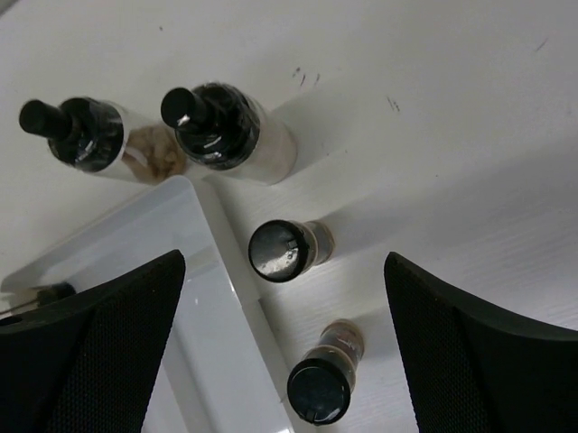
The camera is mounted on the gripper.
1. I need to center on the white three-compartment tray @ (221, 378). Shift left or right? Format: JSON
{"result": "left"}
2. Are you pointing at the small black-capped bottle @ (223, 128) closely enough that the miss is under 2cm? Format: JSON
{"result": false}
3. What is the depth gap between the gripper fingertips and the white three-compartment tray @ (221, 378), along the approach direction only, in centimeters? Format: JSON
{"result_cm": 1.7}
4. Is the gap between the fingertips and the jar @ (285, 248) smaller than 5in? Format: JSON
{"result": true}
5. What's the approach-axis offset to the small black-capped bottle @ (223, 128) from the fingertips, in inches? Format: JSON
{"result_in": 4.2}
